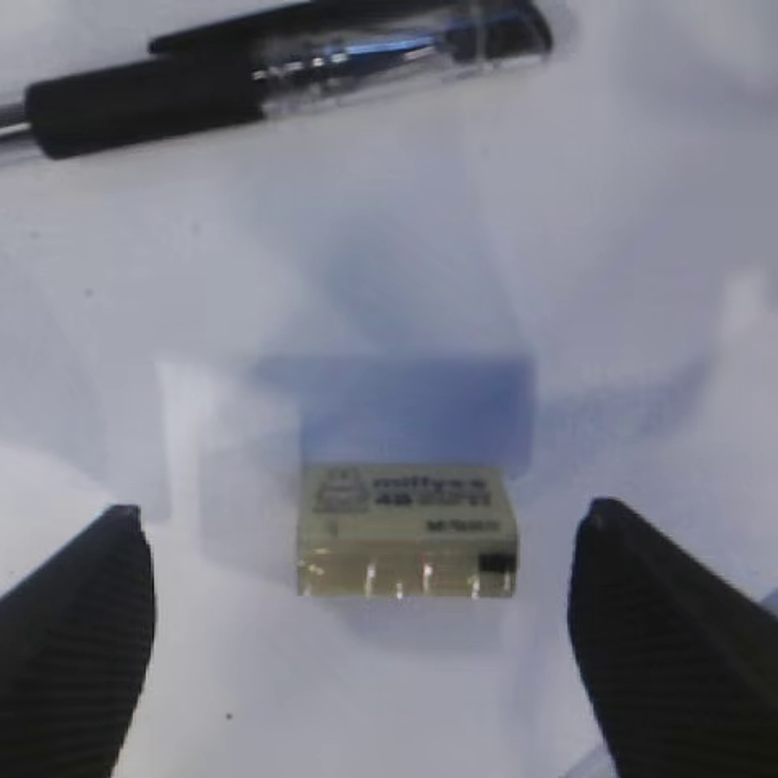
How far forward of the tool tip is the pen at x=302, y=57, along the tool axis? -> About 0.010 metres.
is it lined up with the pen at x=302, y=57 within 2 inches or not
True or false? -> False.
